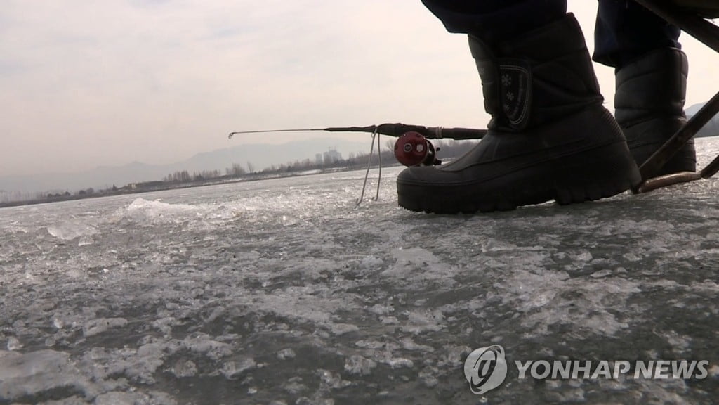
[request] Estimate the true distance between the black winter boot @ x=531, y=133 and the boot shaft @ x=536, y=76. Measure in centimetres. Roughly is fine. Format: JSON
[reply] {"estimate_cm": 7}
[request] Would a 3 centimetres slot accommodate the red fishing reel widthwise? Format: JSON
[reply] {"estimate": false}
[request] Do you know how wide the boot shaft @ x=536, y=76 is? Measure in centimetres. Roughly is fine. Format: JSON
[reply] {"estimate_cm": 13}
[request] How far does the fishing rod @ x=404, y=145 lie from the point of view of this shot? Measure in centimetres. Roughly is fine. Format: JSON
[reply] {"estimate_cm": 106}
